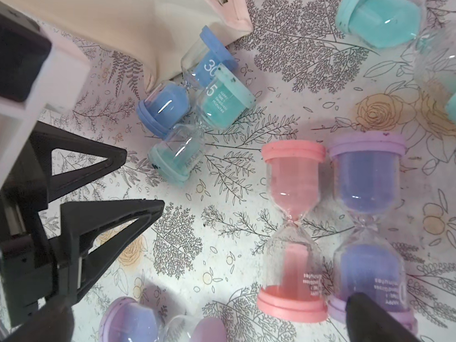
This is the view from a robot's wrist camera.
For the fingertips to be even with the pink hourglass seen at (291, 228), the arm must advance 8 cm.
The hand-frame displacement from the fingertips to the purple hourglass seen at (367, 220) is 10 cm to the right, 2 cm down and 7 cm forward.
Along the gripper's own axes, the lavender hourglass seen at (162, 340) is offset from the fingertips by 4 cm to the left, 13 cm down and 7 cm forward.
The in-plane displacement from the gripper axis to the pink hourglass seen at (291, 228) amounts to 6 cm to the right and 4 cm down.
